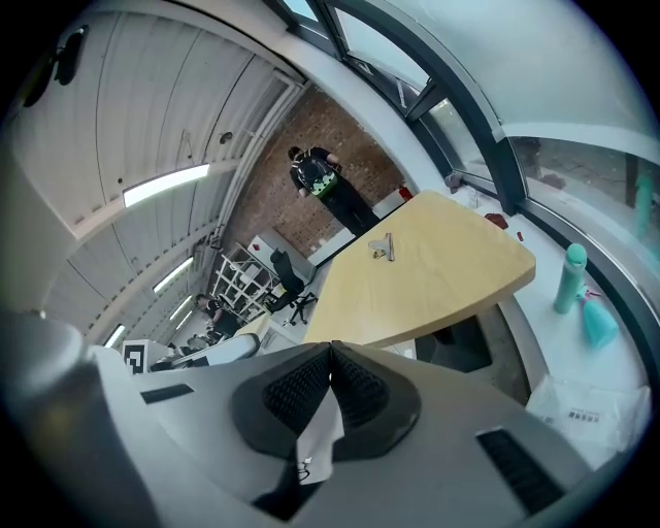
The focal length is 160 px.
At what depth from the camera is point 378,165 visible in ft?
7.366

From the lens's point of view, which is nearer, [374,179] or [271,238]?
[374,179]

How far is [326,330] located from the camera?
454mm

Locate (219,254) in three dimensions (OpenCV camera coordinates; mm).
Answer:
(-3568, -343, 4337)

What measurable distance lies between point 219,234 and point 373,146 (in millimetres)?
4121

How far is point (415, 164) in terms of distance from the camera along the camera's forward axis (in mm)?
1233

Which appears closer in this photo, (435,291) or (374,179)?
(435,291)

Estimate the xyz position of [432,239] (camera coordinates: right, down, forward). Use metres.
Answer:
(0.270, -0.067, 0.371)

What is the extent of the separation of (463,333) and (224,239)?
5205 mm

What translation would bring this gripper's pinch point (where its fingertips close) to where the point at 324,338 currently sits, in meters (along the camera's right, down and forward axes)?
(-0.014, 0.164, 0.327)

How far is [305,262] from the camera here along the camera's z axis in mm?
3626

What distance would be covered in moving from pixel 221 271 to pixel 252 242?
1.799m

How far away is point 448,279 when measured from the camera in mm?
259

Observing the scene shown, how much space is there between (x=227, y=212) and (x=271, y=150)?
1787mm

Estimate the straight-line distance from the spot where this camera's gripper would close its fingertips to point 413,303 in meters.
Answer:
0.254

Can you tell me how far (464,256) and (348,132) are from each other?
9.028ft

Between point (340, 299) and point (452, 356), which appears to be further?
point (452, 356)

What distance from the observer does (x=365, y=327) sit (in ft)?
1.132

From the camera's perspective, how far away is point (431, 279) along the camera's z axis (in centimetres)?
29.2

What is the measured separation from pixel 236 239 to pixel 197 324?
355.8cm

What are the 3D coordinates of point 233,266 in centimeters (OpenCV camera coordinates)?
(-253.8, 4.2, 366.7)

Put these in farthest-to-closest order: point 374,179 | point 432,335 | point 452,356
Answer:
point 374,179 > point 432,335 > point 452,356

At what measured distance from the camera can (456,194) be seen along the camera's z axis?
3.162ft

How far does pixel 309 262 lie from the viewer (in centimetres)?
372.4

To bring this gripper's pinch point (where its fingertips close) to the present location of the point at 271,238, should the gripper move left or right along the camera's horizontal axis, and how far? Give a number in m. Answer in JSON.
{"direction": "left", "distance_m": 1.275}

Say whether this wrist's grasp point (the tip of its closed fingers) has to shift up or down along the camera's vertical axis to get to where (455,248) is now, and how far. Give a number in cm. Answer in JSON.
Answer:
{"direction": "up", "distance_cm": 9.1}

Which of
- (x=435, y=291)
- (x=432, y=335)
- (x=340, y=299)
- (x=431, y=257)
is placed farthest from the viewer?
(x=432, y=335)
